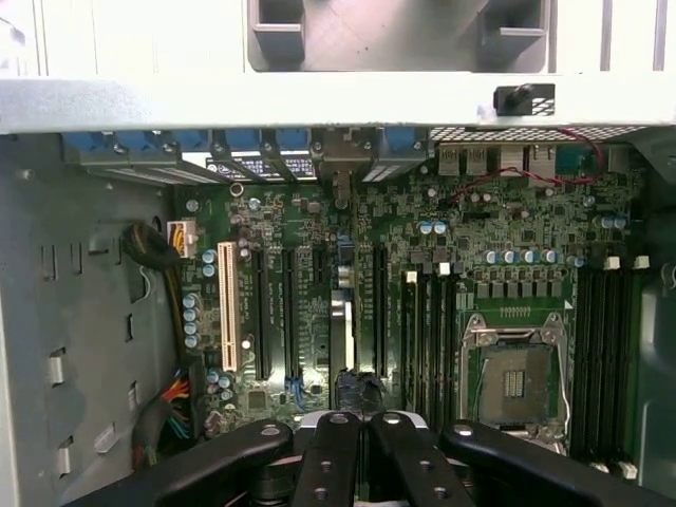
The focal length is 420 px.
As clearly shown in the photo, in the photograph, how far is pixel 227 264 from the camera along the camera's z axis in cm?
27.2

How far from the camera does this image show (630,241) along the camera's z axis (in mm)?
286

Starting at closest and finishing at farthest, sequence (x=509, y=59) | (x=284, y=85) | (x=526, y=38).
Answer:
(x=284, y=85), (x=526, y=38), (x=509, y=59)

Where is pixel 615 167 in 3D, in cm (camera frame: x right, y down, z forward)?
(17.5, -5.7, 25.9)

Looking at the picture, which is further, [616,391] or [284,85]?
[616,391]

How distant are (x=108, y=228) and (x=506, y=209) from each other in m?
0.24

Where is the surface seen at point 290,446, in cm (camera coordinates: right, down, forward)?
(-1.1, 4.5, 9.8)

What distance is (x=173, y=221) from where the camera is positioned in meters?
0.28

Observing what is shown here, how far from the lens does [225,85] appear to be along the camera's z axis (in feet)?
0.42

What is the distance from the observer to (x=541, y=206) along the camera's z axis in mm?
284

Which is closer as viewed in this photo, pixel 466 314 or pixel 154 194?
pixel 154 194

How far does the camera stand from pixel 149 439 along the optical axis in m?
0.22

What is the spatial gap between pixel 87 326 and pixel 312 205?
14.9 centimetres

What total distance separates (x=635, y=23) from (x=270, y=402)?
1.228ft

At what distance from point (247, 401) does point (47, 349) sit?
154 mm

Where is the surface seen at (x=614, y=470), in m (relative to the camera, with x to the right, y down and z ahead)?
(0.195, 0.149, 0.289)

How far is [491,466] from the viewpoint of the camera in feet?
0.30

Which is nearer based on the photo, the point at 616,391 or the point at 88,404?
the point at 88,404

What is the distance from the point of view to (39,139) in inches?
6.12

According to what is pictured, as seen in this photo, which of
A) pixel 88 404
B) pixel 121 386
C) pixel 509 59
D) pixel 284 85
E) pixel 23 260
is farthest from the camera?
pixel 509 59

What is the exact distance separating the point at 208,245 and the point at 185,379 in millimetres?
89

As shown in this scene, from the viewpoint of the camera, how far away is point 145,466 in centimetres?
22.3

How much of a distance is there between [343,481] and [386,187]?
224 mm
